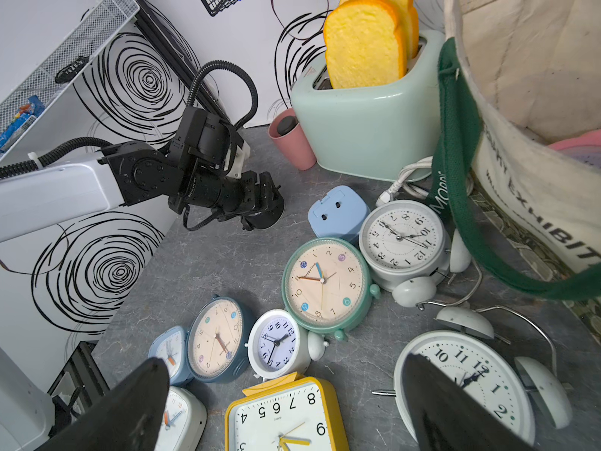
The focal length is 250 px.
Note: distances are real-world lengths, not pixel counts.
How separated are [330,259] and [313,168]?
0.245 meters

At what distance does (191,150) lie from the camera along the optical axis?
333 mm

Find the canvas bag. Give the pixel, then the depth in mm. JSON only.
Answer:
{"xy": [556, 218], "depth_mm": 160}

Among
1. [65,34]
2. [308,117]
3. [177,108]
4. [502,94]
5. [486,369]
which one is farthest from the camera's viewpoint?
[177,108]

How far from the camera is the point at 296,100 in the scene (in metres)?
0.407

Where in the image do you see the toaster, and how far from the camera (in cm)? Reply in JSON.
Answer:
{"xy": [368, 129], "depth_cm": 35.8}

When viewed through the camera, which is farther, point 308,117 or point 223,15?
point 223,15

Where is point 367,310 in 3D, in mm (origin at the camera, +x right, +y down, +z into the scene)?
(85, 102, 333)

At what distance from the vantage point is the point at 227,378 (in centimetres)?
37.9

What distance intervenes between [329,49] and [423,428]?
1.268 ft

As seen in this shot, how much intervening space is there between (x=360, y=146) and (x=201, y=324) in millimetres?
389

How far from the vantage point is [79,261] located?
0.604 meters

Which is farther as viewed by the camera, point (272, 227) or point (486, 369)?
point (272, 227)

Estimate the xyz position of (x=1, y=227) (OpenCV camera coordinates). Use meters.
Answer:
(-0.300, 0.002, 0.231)

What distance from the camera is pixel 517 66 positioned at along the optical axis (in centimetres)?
29.9

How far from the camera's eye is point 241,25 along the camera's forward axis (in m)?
0.572

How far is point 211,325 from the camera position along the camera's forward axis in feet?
1.410

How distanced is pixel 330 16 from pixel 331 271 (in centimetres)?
30.7

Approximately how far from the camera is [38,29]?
48.8 cm
